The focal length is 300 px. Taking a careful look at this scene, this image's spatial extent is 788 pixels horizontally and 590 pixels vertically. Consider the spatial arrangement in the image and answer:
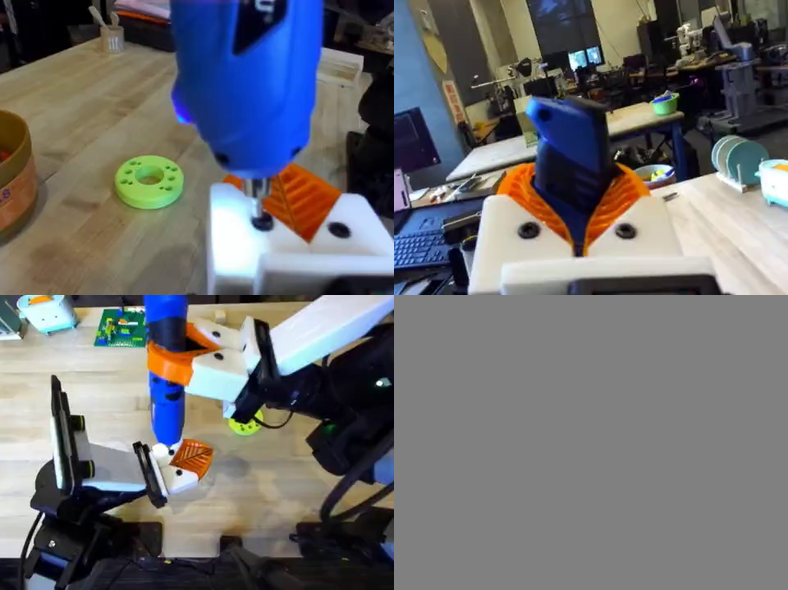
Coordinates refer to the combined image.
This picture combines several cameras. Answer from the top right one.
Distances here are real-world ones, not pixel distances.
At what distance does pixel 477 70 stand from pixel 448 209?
357.0 cm

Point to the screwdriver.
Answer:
[570, 160]

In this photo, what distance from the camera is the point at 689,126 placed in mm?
3477

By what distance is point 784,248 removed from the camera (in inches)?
23.70

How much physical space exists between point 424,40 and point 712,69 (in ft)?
10.097

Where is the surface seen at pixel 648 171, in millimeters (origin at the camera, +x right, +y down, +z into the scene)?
(202, 86, 1087)

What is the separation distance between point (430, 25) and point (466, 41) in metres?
1.543

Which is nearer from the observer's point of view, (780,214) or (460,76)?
(780,214)

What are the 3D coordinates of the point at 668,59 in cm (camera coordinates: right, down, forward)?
(122.7, -140.5, 483.2)

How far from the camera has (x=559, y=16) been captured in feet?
17.069

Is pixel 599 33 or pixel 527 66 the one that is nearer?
pixel 527 66

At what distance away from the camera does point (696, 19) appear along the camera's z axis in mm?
4614

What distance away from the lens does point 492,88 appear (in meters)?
4.510

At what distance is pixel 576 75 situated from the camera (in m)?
4.915

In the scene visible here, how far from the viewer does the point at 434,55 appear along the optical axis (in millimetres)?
2517

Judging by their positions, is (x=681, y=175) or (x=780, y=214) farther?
(x=681, y=175)

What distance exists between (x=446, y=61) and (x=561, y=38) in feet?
9.297

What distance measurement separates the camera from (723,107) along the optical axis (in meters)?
3.672
